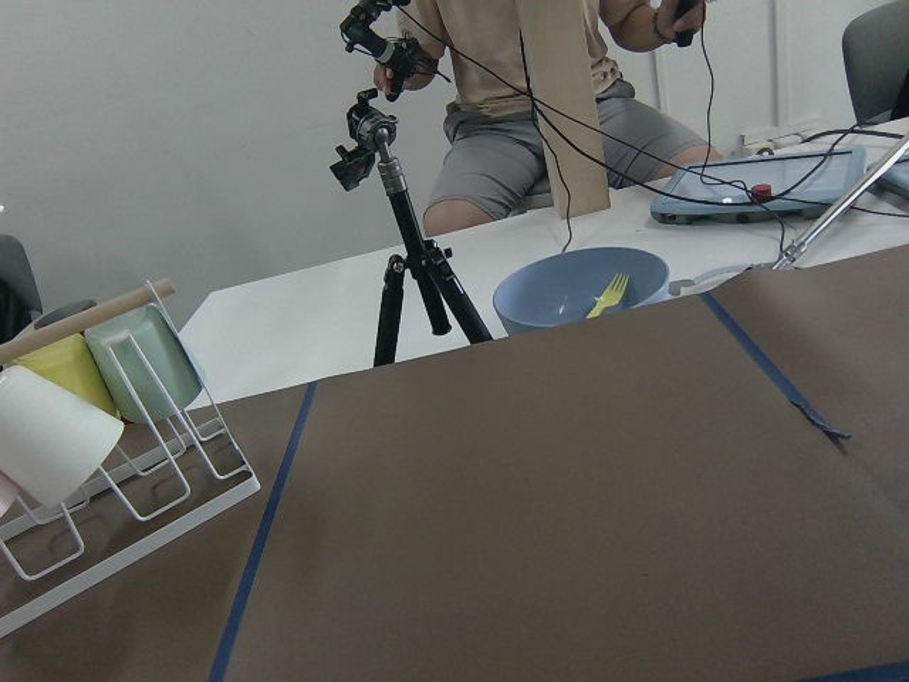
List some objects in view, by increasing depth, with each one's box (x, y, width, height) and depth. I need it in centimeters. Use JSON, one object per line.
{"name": "white cup", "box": [0, 365, 124, 141], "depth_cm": 44.4}
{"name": "yellow cup", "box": [11, 334, 107, 82], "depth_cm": 48.7}
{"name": "green cup", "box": [85, 304, 117, 119], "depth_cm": 51.0}
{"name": "white wire rack", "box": [0, 332, 260, 305], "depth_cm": 58.8}
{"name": "black tripod", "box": [331, 88, 160, 279], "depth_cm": 62.7}
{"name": "yellow fork", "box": [587, 273, 42, 45], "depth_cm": 79.4}
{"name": "blue bowl", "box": [493, 247, 176, 88], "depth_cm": 81.0}
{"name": "wooden board", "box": [516, 0, 93, 217], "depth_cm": 107.0}
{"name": "gray chair", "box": [510, 175, 44, 41], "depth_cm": 149.5}
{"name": "gray chair", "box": [842, 0, 67, 124], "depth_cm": 153.9}

